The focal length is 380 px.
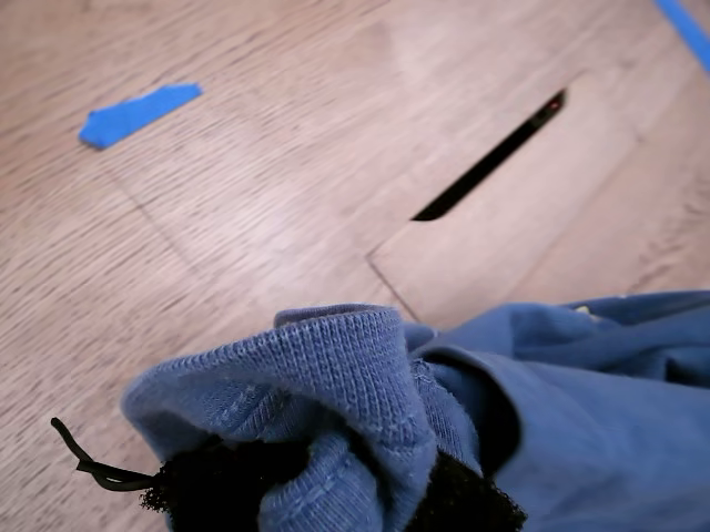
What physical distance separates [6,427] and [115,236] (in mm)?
90

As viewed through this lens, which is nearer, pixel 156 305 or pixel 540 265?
pixel 156 305

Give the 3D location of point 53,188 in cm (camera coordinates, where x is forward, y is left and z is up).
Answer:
(18.3, 14.4, 3.6)

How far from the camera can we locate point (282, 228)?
0.721ft

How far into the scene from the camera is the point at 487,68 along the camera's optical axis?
312 mm

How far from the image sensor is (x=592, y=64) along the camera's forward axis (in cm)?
36.2

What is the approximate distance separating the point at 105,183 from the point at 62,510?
146 millimetres

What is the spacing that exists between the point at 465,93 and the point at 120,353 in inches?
11.19

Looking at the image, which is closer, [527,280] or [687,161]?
[527,280]

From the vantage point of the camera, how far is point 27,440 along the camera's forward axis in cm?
15.8

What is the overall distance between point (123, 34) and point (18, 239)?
0.411 feet

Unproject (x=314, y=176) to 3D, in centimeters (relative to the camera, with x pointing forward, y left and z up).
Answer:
(23.5, 2.6, 5.3)

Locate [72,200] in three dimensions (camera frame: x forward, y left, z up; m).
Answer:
(0.185, 0.136, 0.030)

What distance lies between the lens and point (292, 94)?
0.799ft

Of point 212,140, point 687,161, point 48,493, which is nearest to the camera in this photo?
point 48,493

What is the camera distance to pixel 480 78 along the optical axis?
1.005 ft

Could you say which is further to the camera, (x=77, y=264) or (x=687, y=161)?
(x=687, y=161)

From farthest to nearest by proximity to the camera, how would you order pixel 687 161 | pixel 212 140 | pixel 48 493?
pixel 687 161
pixel 212 140
pixel 48 493

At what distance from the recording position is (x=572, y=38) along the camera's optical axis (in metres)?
0.362

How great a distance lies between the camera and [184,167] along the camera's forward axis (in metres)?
0.207

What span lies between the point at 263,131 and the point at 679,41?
0.504 metres

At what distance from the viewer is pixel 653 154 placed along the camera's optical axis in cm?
35.7

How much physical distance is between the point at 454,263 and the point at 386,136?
9.7 cm
